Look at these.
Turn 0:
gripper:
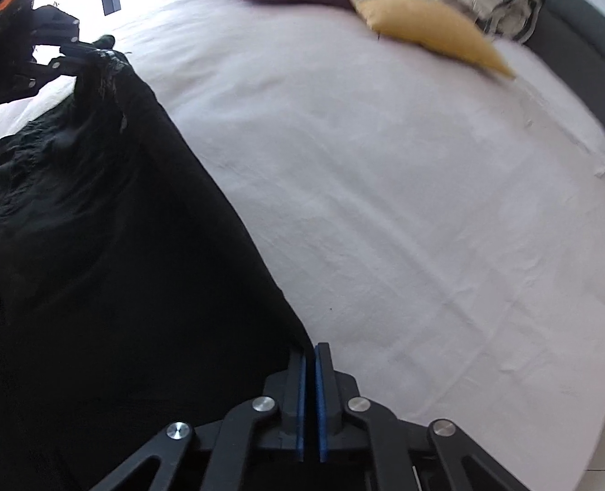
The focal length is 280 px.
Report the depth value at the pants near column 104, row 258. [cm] 14.7 cm.
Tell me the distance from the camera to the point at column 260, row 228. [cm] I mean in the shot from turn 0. 18.7 cm.
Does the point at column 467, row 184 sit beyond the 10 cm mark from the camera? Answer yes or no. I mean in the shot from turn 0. Yes.
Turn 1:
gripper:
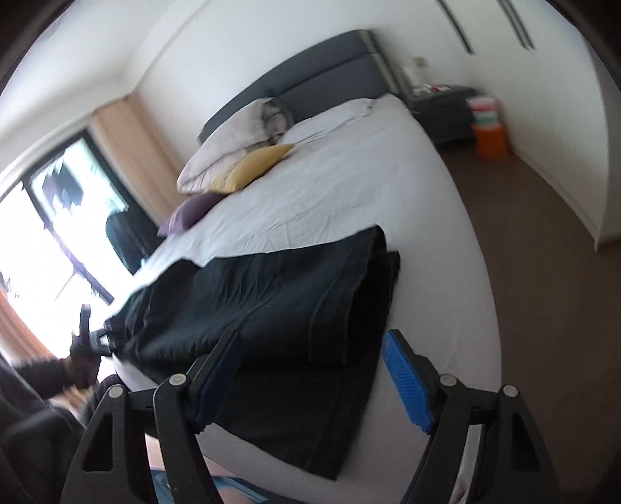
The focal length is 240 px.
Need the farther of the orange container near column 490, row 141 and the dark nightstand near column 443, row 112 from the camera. The dark nightstand.
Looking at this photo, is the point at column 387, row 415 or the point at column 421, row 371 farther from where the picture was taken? The point at column 387, row 415.
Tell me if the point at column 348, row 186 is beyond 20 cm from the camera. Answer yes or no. Yes.
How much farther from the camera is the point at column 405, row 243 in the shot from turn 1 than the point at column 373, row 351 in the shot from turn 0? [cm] 8.5 cm.
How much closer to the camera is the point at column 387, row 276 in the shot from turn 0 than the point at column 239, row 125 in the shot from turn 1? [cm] 126.2 cm.
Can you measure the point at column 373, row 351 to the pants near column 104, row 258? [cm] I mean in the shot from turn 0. 18.1 cm.
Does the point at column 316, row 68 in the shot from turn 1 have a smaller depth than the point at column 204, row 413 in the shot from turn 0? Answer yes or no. No.
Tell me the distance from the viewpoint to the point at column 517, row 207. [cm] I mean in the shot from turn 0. 25.1 cm.
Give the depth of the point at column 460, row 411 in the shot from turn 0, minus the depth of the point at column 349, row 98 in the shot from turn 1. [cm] -143.1 cm.
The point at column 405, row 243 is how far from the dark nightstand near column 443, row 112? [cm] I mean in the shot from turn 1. 170.5 cm.
